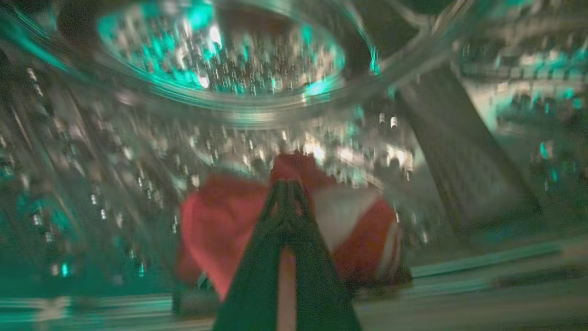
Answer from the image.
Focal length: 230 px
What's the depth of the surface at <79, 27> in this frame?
226 mm
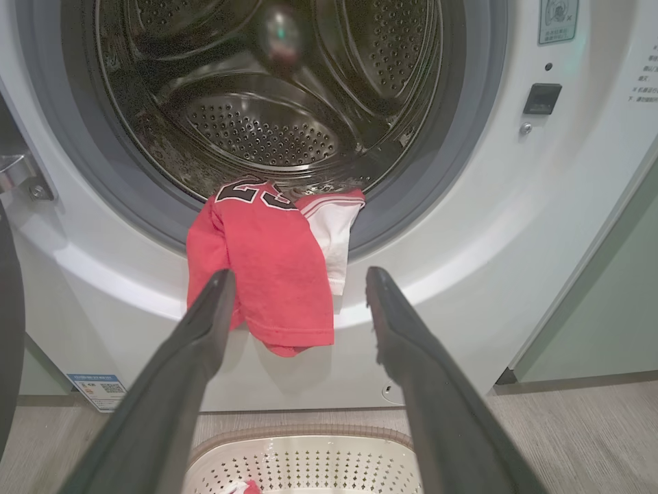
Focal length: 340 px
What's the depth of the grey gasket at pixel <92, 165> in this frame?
261 mm
